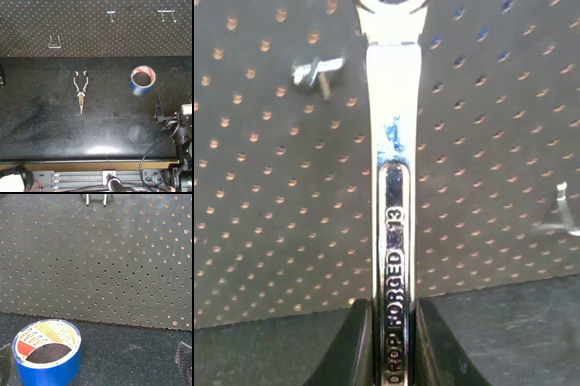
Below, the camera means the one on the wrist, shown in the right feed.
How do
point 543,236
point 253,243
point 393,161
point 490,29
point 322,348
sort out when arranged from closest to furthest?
point 393,161
point 490,29
point 253,243
point 543,236
point 322,348

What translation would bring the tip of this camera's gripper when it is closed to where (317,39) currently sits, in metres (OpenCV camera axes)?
(-0.037, -0.118, 0.088)

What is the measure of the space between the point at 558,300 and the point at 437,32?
0.270 metres

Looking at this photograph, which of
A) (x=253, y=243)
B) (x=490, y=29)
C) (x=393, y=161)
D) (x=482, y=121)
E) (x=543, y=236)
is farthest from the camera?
(x=543, y=236)

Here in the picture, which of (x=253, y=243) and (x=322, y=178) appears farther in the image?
(x=253, y=243)

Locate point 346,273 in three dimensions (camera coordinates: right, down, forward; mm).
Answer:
(-36, 71, 309)

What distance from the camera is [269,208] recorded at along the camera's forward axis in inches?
10.05

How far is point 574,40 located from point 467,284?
0.741 feet

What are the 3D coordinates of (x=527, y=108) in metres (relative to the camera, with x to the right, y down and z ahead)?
(0.089, -0.053, 0.220)

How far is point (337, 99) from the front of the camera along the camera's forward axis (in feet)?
0.677

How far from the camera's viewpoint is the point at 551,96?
0.215 metres

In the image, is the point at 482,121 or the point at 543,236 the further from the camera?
the point at 543,236

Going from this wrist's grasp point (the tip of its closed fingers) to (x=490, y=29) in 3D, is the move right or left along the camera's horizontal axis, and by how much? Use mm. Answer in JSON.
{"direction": "right", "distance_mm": 56}

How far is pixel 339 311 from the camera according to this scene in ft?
1.126

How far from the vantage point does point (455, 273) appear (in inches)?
12.64

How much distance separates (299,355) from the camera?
0.320 metres

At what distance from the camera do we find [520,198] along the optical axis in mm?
268

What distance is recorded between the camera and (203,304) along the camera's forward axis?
32.1cm

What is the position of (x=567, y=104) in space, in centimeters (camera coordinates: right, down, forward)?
(11.5, -5.6, 22.0)

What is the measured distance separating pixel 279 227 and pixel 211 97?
0.354 feet

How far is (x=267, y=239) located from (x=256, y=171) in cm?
6.7

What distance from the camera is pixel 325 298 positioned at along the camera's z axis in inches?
13.05

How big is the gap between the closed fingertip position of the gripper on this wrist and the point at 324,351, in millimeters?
256

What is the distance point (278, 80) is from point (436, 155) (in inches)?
4.38

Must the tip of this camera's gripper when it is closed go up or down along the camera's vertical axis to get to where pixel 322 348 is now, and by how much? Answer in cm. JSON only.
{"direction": "down", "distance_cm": 10.9}

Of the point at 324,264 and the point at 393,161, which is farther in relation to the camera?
the point at 324,264

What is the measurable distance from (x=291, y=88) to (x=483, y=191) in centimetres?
15.2
